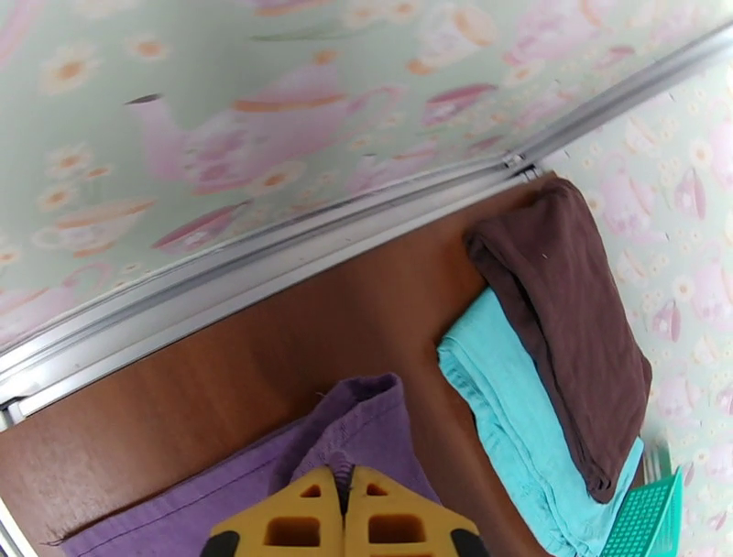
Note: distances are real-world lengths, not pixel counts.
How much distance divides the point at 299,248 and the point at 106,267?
0.15m

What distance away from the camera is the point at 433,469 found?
0.27 metres

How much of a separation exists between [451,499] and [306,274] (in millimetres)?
214

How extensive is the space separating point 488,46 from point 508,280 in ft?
0.67

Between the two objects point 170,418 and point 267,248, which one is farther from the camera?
point 267,248

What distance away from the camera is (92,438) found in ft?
0.56

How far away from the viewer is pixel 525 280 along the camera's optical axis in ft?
0.98

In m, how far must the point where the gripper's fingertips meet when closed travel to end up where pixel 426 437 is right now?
0.20

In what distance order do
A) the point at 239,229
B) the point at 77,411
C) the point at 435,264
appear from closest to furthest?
the point at 77,411 < the point at 239,229 < the point at 435,264

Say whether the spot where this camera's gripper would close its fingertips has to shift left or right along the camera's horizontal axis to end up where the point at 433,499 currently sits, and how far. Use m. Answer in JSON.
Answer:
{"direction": "right", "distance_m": 0.063}

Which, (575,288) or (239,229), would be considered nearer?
(239,229)

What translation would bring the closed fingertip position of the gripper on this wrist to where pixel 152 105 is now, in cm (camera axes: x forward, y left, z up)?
(1.1, 6.6, 10.7)

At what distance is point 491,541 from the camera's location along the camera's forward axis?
0.929ft

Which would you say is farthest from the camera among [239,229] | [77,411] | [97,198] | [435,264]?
[435,264]

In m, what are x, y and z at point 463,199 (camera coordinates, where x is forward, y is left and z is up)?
(0.374, -0.114, 0.092)

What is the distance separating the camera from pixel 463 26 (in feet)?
0.44

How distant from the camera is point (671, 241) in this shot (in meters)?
0.37

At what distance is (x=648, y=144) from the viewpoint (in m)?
0.35

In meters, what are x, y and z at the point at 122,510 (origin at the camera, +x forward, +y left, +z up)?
(0.167, 0.135, -0.131)

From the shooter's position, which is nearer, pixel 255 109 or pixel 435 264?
pixel 255 109

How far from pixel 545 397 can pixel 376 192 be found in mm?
251

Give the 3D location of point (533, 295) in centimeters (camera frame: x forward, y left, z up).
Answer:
(29.6, -15.3, -0.5)

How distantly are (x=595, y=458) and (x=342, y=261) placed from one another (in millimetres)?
323

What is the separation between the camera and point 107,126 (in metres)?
0.10

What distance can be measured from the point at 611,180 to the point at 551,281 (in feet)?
0.83

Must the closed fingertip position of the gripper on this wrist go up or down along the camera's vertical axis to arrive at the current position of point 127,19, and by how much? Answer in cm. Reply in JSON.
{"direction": "up", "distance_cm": 11.4}

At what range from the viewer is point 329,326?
0.852 ft
